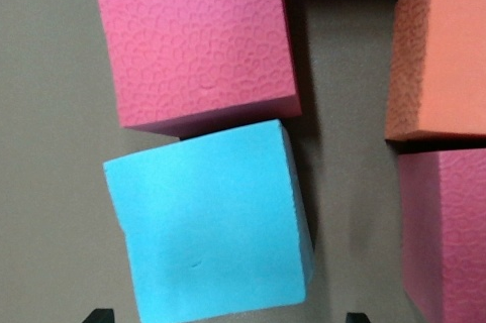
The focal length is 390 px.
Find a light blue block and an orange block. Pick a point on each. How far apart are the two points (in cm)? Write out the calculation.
Light blue block: pixel (210, 210), depth ≈ 12.8 cm
Orange block: pixel (485, 51), depth ≈ 11.3 cm
Difference in the image plane ≈ 9.4 cm
Depth difference = 12.8 - 11.3 = 1.5 cm
Total distance = sqrt(difference in the image plane^2 + depth difference^2) = sqrt(9.4^2 + 1.5^2) = 9.5 cm
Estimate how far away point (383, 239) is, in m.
0.179
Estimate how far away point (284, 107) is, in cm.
14.2
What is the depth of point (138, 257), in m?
0.132
